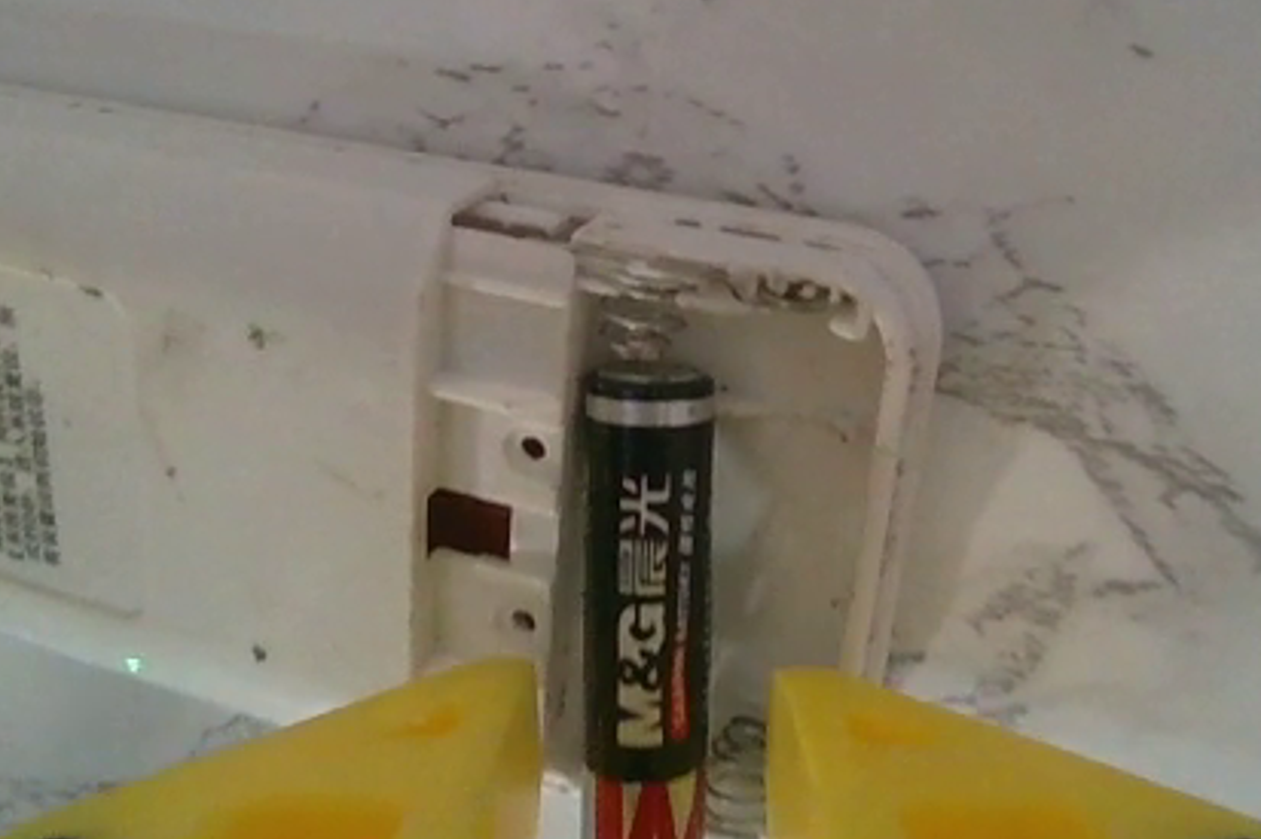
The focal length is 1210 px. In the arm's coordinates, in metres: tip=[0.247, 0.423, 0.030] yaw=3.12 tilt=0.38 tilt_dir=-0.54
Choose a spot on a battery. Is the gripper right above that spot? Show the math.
Battery: at (651, 410)
Where the gripper would land: (657, 719)
Error right in the picture ≈ -0.001 m
Error up in the picture ≈ 0.025 m
Picture right, in the arm's axes = (cos(yaw), sin(yaw)) = (cos(3.12), sin(3.12)) = (-1.000, 0.022)
Picture up, in the arm's axes = (-sin(yaw), cos(yaw)) = (-0.022, -1.000)
Move = error right · picture right + error up · picture up = -0.001 · (-1.000, 0.022) + 0.025 · (-0.022, -1.000) = (0.000, -0.025) m
New position = tip + move = (0.247, 0.423) + (0.000, -0.025) = (0.247, 0.398) m
Length of the move = √(0.000² + (-0.025)²) = 0.025 m
Lined up (within 0.02 m)? 0.025 ≥ 0.02, so no
